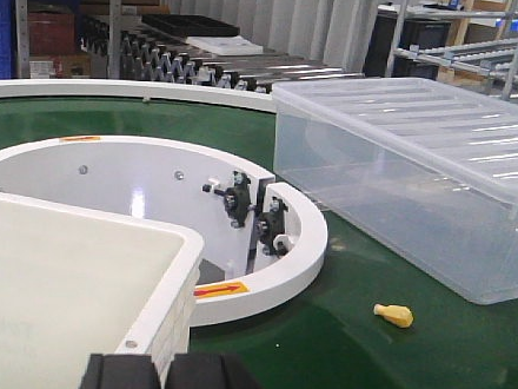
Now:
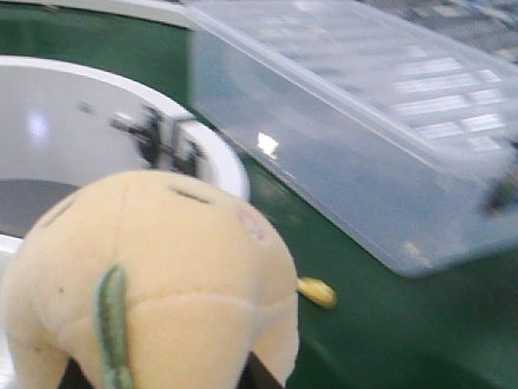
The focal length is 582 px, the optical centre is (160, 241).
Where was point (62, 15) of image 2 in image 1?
[155, 105]
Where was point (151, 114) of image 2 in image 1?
[239, 178]
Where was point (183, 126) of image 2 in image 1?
[268, 186]
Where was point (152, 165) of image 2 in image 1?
[240, 223]
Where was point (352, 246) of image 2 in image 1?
[434, 286]
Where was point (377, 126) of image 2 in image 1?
[450, 173]
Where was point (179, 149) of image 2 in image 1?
[265, 205]
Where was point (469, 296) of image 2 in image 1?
out of view
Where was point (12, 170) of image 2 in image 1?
hidden
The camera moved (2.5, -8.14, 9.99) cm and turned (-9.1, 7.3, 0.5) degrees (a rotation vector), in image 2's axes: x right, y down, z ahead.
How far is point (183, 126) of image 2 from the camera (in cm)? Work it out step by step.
Match in image 1: (268, 186)
Lens distortion: small
With the camera's turn undone = (268, 186) rotated by (9.1, -7.3, -0.5) degrees = (194, 91)
Parallax in y = 91 - 126 = -35 px
Pixels from centre = 91 - 241 = -150 px
Depth = (focal length · move down - pixels from centre · move ahead) / parallax = (582 · (-8.14) - (-150) · 9.99) / (-35) = (-4737.48 - (-1498.5)) / (-35) = -3238.98 / (-35) = 92.5 cm
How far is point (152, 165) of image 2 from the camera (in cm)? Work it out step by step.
Match in image 1: (240, 223)
Lens distortion: small
With the camera's turn undone = (240, 223) rotated by (9.1, -7.3, -0.5) degrees = (165, 129)
Parallax in y = 129 - 165 = -36 px
Pixels from centre = 129 - 241 = -112 px
Depth = (focal length · move down - pixels from centre · move ahead) / parallax = (582 · (-8.14) - (-112) · 9.99) / (-36) = (-4737.48 - (-1118.88)) / (-36) = -3618.6 / (-36) = 100.5 cm
